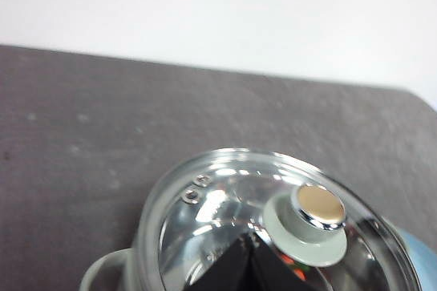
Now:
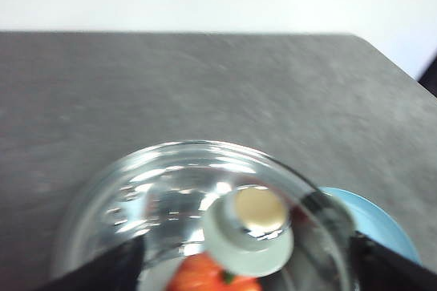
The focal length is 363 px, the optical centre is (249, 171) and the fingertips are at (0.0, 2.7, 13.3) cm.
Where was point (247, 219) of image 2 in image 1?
[309, 210]
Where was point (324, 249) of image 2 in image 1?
[373, 270]
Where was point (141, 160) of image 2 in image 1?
[215, 159]
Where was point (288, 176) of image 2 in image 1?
[345, 197]
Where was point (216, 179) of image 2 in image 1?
[274, 193]
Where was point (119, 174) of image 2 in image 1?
[194, 168]
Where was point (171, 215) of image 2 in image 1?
[231, 218]
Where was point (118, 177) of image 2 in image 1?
[194, 171]
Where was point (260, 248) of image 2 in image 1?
[317, 241]
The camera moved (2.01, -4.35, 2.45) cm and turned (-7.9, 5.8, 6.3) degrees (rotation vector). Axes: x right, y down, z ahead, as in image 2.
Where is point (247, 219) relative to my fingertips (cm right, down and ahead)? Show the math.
Same point in image 1: (309, 210)
Lens distortion: small
Without the rotation = (309, 210) rotated by (7.9, -5.8, -6.3) degrees = (273, 155)
Disparity in y = 155 − 219 = -64 px
Pixels from centre = 155 − 171 = -16 px
Depth = (focal length × move down − pixels from centre × move ahead) ÷ disparity = (363 × (-4.35) − (-16) × 2.45) ÷ (-64) = (-1579.05 − (-39.2)) ÷ (-64) = -1539.85 ÷ (-64) = 24.1 cm
Right of the camera = (x − centre x) × depth ÷ focal length = (247 − 249) × 24.1 ÷ 363 = -0.1 cm
Down from the camera = (y − centre y) × depth ÷ focal length = (219 − 171) × 24.1 ÷ 363 = 3.2 cm
From the fingertips = (right, down, depth) − fingertips = (-0.1, 3.2, 24.1) − (0.0, 2.7, 13.3) = (-0.1, 0.5, 10.8) cm
If I closed now, would that point be between the fingertips? no
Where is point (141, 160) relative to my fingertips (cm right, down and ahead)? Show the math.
Same point in image 1: (215, 159)
Lens distortion: small
Without the rotation = (215, 159) rotated by (7.9, -5.8, -6.3) degrees = (173, 114)
Disparity in y = 114 − 160 = -46 px
Pixels from centre = 114 − 171 = -57 px
Depth = (focal length × move down − pixels from centre × move ahead) ÷ disparity = (363 × (-4.35) − (-57) × 2.45) ÷ (-46) = (-1579.05 − (-139.65)) ÷ (-46) = -1439.4 ÷ (-46) = 31.3 cm
Right of the camera = (x − centre x) × depth ÷ focal length = (141 − 249) × 31.3 ÷ 363 = -9.3 cm
Down from the camera = (y − centre y) × depth ÷ focal length = (160 − 171) × 31.3 ÷ 363 = -0.9 cm
From the fingertips = (right, down, depth) − fingertips = (-9.3, -0.9, 31.3) − (0.0, 2.7, 13.3) = (-9.3, -3.6, 18.0) cm
If I closed now, would that point be between the fingertips? no
